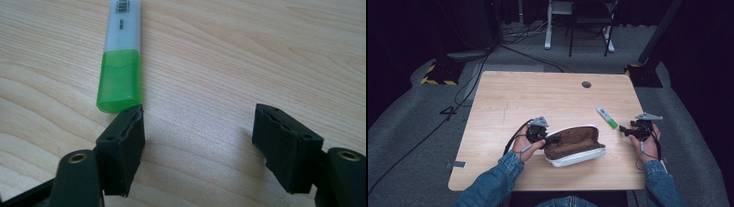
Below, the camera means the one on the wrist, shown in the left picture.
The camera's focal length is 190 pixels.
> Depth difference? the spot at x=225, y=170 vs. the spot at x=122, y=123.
1.1 inches
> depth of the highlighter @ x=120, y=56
4.7 inches
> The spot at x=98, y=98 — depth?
4.2 inches
